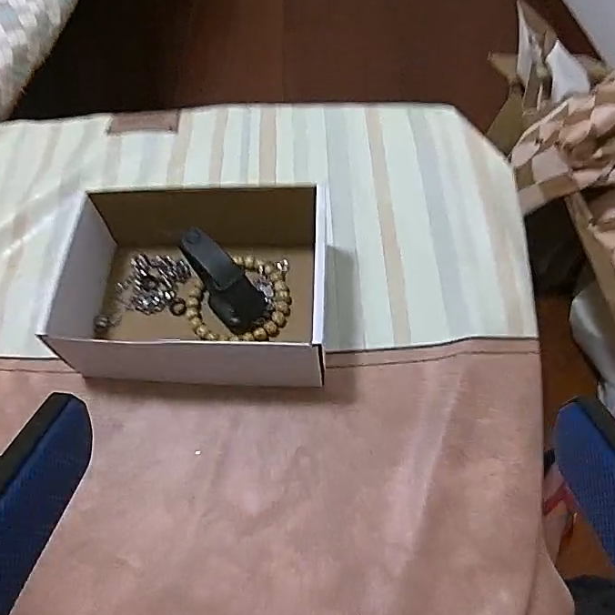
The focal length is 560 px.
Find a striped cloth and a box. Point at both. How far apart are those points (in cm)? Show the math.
Striped cloth: pixel (428, 250), depth ≈ 43.1 cm
Box: pixel (262, 222), depth ≈ 41.5 cm
Offset across the image ≈ 12.9 cm
Depth offset = 43.1 - 41.5 = 1.6 cm
Straight-line distance = sqrt(offset across the image^2 + depth offset^2) = sqrt(12.9^2 + 1.6^2) = 13.0 cm
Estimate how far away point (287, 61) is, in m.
1.297
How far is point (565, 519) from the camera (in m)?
0.636
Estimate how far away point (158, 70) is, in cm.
130.1
